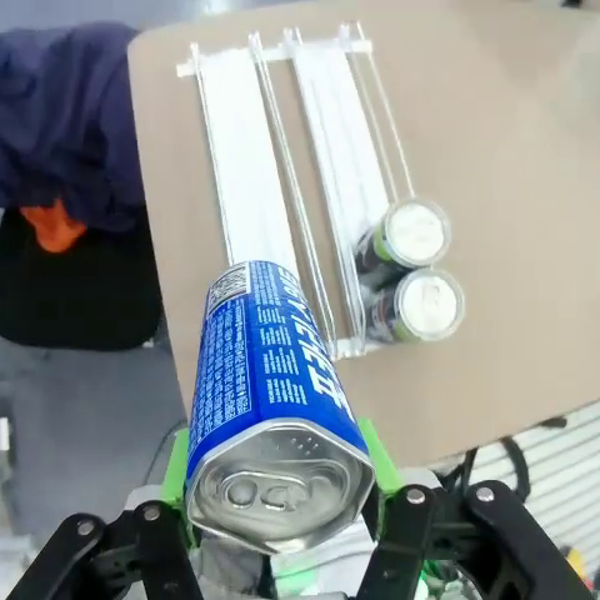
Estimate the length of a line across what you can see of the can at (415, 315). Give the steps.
Real size ≈ 5.2 cm
Endpoints: (413, 272), (417, 340)
Size in pixels = √((417 - 413)² + (340 - 272)²) = 68 px
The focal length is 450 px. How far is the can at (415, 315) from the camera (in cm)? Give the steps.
Distance from the camera = focal length · real size / size in pixels = 450 · 5.2 / 68 = 34.4 cm
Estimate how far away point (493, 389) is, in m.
0.47
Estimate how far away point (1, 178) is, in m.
0.85
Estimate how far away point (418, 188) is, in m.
0.49
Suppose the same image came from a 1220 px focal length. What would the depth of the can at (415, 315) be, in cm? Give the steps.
Distance from the camera = focal length · real size / size in pixels = 1220 · 5.2 / 68 = 93.3 cm
